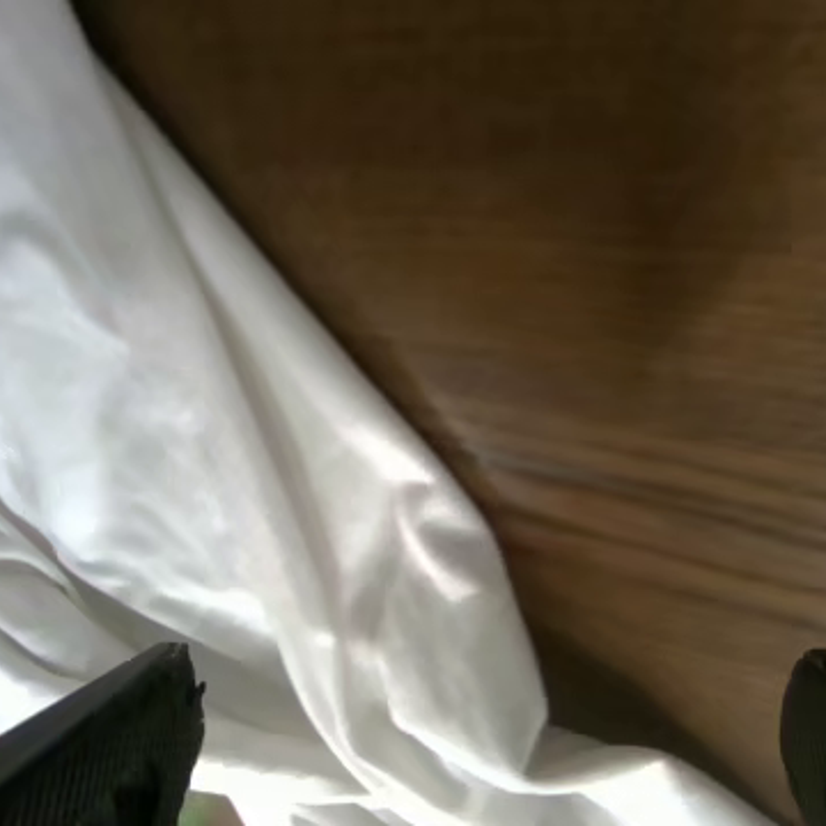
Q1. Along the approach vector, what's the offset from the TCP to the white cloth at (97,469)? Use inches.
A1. 4.7 inches.

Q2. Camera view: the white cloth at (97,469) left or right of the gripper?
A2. Left.

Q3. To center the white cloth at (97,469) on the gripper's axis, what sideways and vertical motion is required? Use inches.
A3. 4.6 inches to the left, then 1.4 inches down.

